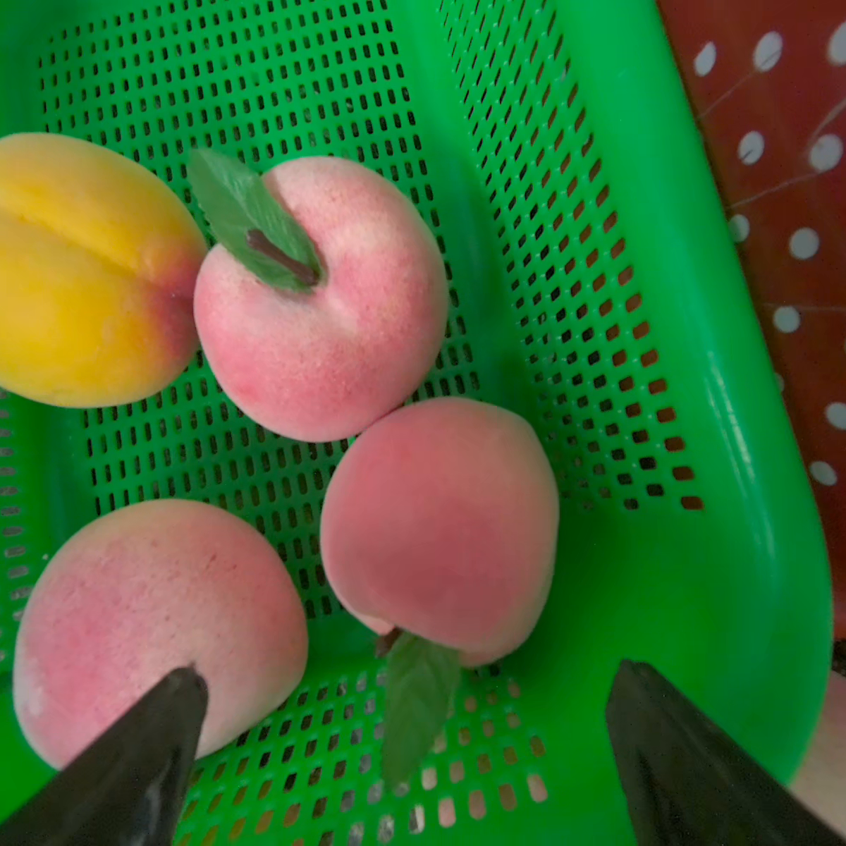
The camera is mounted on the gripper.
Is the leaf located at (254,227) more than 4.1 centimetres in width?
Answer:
no
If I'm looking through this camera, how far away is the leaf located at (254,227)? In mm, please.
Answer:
About 129 millimetres from the camera.
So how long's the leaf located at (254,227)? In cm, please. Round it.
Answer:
It's about 5 centimetres long.
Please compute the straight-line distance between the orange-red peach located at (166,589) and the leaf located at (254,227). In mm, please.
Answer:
Around 93 millimetres, point to point.
